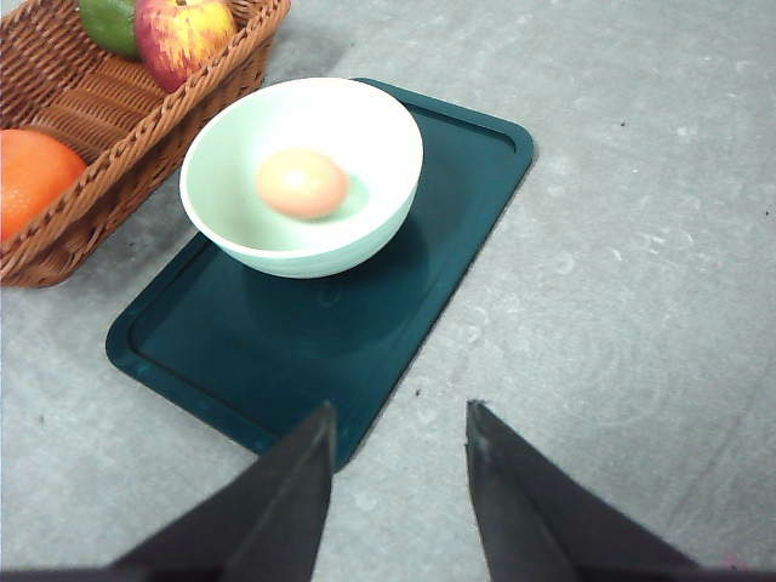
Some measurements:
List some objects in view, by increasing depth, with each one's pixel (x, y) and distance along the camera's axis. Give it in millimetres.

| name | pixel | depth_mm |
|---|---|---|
| dark green tray | [245, 352] | 304 |
| orange fruit | [35, 169] | 309 |
| brown egg | [296, 183] | 317 |
| brown wicker basket | [131, 135] | 320 |
| light green bowl | [365, 130] | 334 |
| red yellow apple | [175, 39] | 357 |

